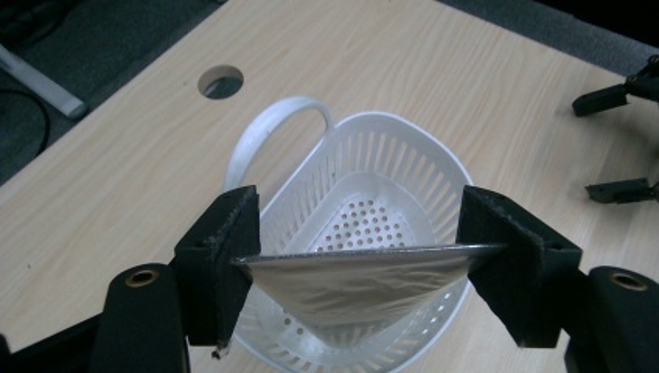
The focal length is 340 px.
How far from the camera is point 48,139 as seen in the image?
1.12 metres

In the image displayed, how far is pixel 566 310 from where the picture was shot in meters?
0.07

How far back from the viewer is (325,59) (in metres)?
0.38

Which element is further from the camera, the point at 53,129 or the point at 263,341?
the point at 53,129

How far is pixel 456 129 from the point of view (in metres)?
0.34

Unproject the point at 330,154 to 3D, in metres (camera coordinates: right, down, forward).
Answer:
(0.000, -0.022, 0.230)

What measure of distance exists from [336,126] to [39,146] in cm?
131.9

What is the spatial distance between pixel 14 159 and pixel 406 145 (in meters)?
1.38

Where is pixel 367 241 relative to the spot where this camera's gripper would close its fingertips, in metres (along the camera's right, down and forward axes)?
(0.022, 0.039, 0.170)

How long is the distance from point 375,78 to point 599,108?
0.725 ft

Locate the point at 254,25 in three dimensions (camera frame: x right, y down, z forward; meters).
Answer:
(-0.090, -0.193, 0.401)

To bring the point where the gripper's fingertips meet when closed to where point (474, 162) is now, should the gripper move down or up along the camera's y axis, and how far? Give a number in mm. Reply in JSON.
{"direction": "up", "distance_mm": 31}

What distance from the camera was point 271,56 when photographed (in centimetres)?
38.0

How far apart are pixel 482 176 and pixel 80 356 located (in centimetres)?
31.8

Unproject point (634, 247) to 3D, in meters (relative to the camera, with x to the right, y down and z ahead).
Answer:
(0.258, 0.052, 0.283)

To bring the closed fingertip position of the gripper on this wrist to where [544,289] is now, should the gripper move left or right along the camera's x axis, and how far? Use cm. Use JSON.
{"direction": "right", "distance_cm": 3.4}

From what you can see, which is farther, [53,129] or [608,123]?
[53,129]

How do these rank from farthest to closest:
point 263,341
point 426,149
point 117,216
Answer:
point 117,216 → point 426,149 → point 263,341

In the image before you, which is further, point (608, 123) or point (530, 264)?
point (608, 123)

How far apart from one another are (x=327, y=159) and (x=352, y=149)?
0.089 ft

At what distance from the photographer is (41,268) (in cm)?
27.9

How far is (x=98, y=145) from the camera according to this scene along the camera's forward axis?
0.33 m

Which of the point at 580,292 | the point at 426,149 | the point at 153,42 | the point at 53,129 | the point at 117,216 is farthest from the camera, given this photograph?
the point at 153,42

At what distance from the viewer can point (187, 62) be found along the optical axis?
37.7cm

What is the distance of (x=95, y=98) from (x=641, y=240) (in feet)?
4.78

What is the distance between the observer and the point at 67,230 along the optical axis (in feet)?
0.96

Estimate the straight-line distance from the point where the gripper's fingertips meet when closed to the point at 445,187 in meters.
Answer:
0.13
